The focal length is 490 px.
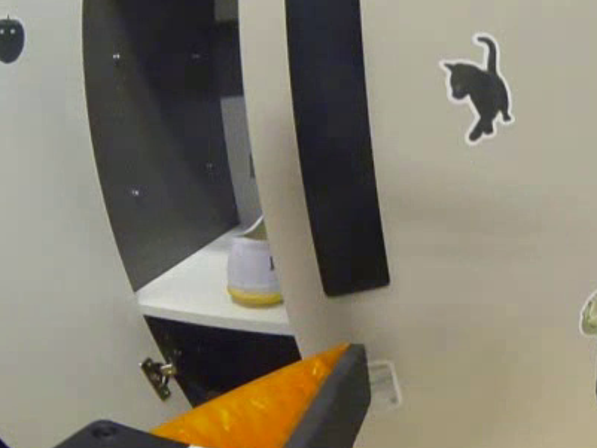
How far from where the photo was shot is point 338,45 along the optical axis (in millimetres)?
225

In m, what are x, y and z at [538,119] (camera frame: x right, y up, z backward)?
(0.137, 0.067, -0.242)

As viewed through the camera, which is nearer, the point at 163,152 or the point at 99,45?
the point at 99,45

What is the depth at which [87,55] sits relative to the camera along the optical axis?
42.2cm

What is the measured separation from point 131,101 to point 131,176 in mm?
90

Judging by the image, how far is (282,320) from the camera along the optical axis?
1.344 ft

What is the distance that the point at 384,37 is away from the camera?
227 mm

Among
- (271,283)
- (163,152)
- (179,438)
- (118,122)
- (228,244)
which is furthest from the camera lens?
(228,244)

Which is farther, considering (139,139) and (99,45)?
(139,139)

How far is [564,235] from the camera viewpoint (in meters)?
0.27

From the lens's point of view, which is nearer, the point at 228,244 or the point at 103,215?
the point at 103,215

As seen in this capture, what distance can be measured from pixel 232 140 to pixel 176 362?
0.35 m

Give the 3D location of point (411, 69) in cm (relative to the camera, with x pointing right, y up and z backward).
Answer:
(5.7, 9.3, -23.3)

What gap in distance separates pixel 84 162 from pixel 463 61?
365 millimetres

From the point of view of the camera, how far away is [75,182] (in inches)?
16.55

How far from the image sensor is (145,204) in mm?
522

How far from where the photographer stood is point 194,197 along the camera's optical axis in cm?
61.0

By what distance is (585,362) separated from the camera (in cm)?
30.7

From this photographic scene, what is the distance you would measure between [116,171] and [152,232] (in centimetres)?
9.1

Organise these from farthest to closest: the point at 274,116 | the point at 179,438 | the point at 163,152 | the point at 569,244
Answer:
the point at 163,152 > the point at 569,244 > the point at 274,116 > the point at 179,438

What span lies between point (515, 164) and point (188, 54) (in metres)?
0.48

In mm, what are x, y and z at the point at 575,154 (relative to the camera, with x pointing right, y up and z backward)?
(166, 45, -248)

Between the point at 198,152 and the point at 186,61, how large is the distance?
0.13 meters
